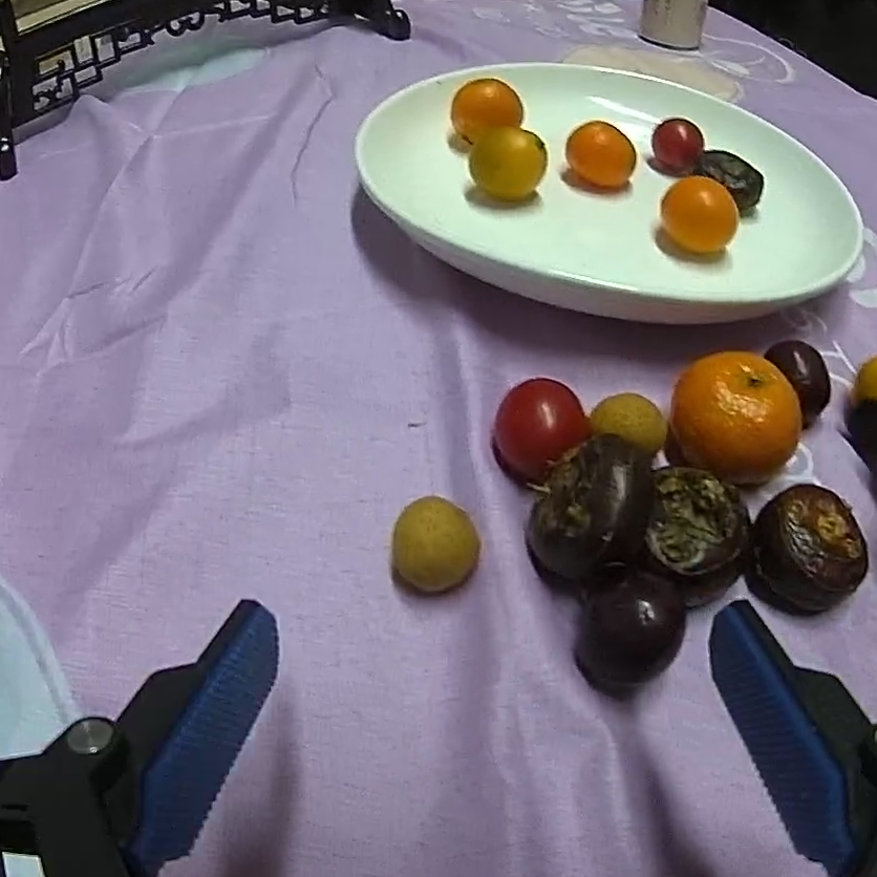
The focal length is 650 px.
### Suppose a robot drags the big tangerine near x=734, y=415 a little to the left. Relative to the image, is that toward the centre or away from the centre?
1. toward the centre
2. away from the centre
1

### Starting at the small dark fruit near x=629, y=635 in the picture, which direction, right or left, leads horizontally to the lone yellow fruit near x=433, y=543?
1. left
2. right
1

### Would the small dark fruit near x=629, y=635 mostly fit inside a crop of the image's right half?
1. yes
2. no
1

### Quick one: tapping the big tangerine near x=734, y=415 to move it farther from the lone yellow fruit near x=433, y=543. left or right side, as seen in the image?
1. left
2. right
1

